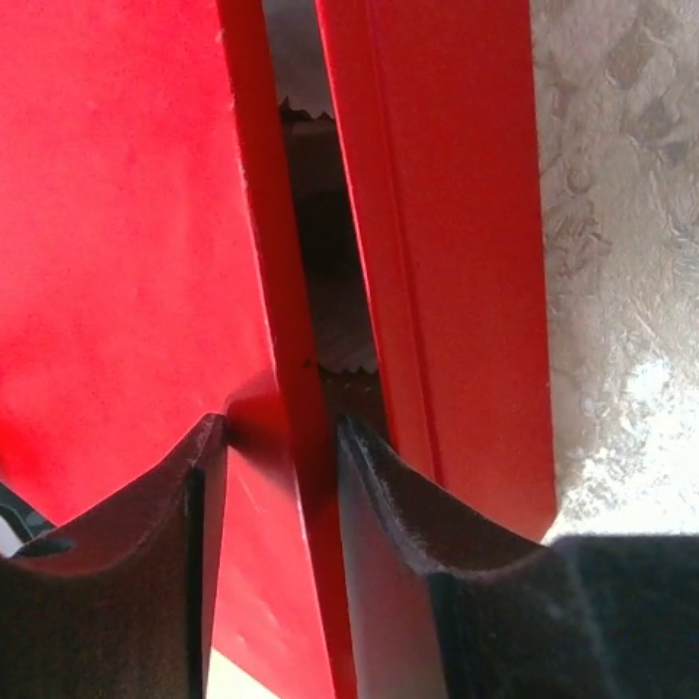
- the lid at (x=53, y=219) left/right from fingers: left: 5.7 cm
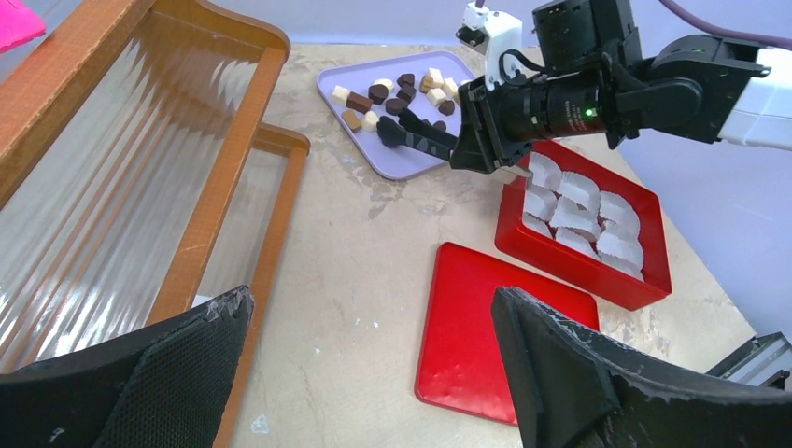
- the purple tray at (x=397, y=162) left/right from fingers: right: 0.1 cm
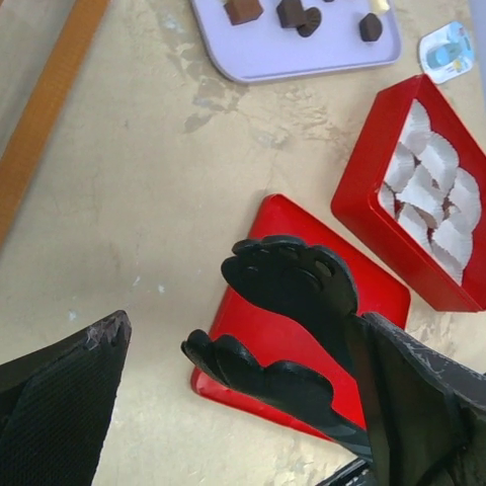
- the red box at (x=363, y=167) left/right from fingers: right: 10.9 cm
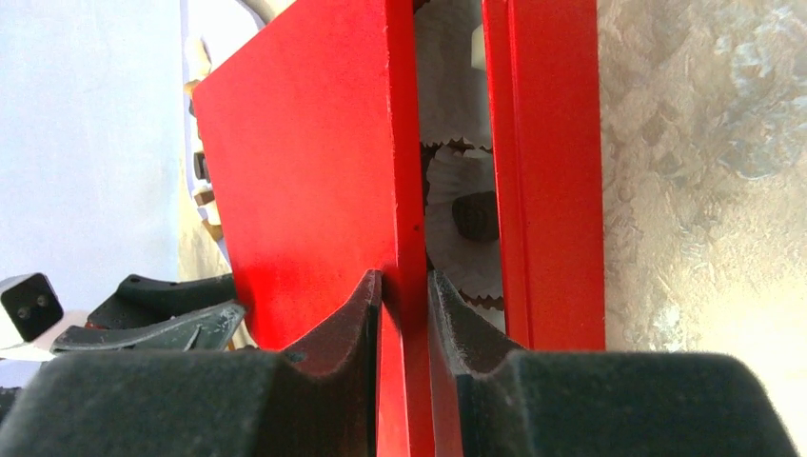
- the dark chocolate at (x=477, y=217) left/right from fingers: right: 3.3 cm
